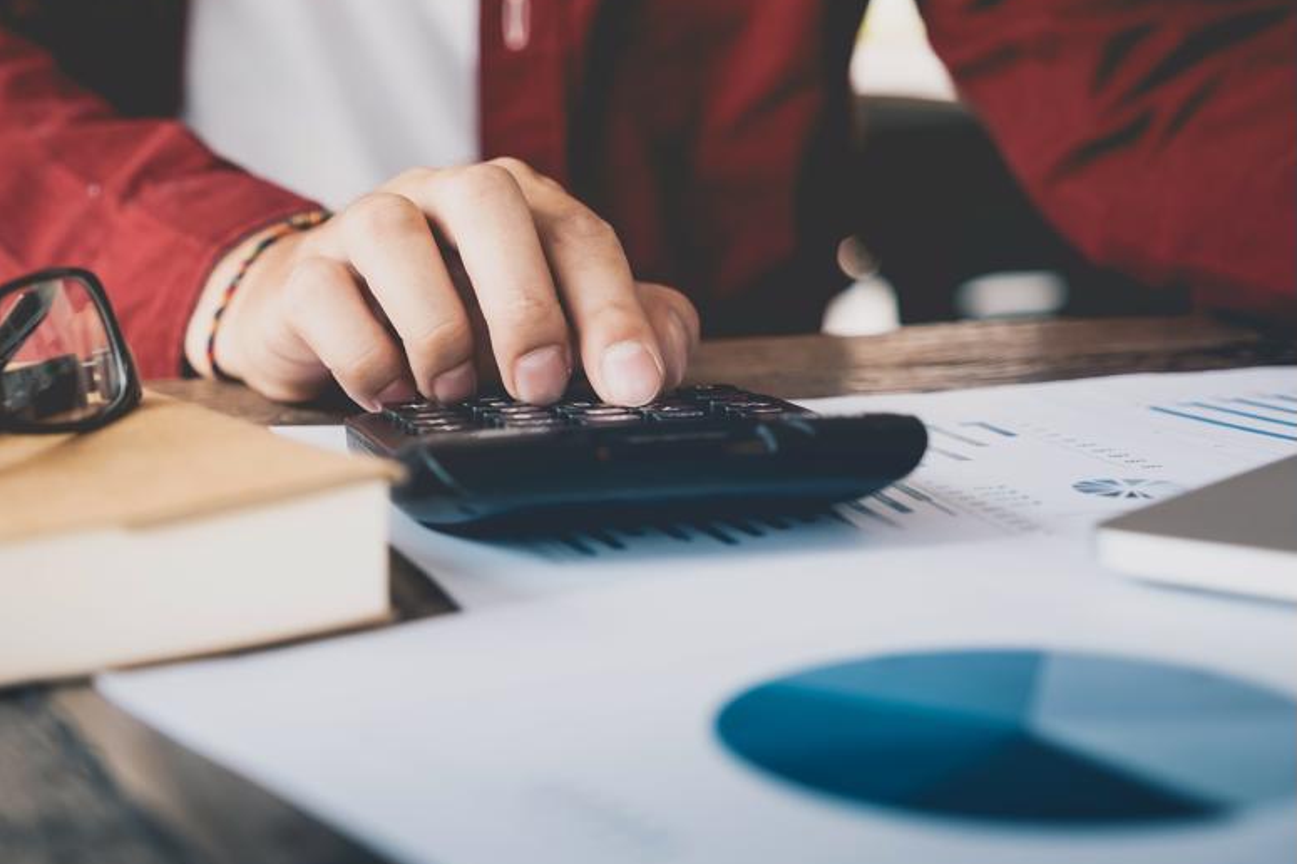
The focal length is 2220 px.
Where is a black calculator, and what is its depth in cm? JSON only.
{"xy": [626, 459], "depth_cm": 50.2}
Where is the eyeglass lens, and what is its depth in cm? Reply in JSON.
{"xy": [56, 354], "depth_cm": 55.8}
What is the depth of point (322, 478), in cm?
45.7
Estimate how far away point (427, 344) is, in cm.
62.1
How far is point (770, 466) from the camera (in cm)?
51.0
